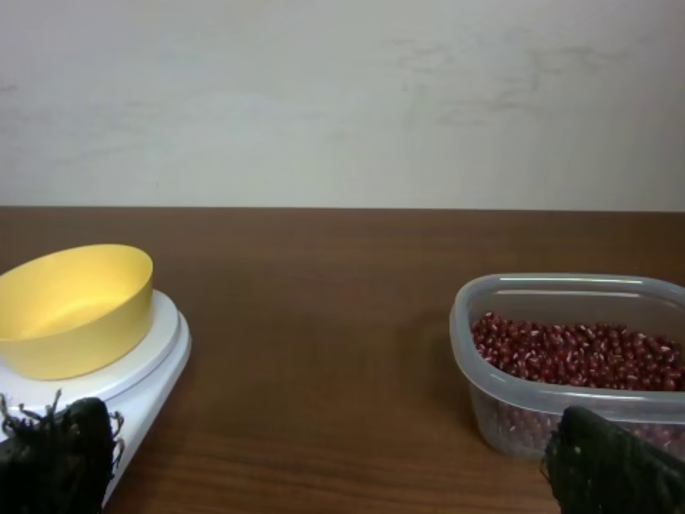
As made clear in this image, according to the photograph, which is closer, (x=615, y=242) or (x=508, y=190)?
(x=615, y=242)

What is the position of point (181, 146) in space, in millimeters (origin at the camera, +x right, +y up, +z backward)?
(-218, 150, -624)

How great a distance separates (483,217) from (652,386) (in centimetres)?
34.1

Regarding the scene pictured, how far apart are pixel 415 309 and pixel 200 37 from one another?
0.413 m

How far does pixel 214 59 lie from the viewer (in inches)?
22.18

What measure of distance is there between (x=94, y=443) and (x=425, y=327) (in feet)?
1.102

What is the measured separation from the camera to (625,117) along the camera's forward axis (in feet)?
1.778

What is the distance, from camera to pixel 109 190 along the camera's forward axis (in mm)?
672

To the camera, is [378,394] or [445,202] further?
[445,202]

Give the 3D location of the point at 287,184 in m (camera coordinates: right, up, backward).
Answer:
(-0.075, 0.099, -0.635)

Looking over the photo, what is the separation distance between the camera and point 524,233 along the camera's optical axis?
551 mm

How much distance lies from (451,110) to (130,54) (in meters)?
0.405

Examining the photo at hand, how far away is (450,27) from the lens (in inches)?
20.38

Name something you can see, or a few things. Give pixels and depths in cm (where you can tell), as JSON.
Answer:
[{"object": "white scale", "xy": [156, 363], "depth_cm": 32.6}, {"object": "yellow bowl", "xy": [64, 309], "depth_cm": 36.7}, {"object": "clear plastic tub", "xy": [484, 400]}]

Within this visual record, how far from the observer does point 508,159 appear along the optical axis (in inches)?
22.94

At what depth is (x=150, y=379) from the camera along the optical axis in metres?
0.323

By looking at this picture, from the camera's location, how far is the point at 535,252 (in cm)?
51.1

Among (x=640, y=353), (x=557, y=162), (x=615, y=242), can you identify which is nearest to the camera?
(x=640, y=353)
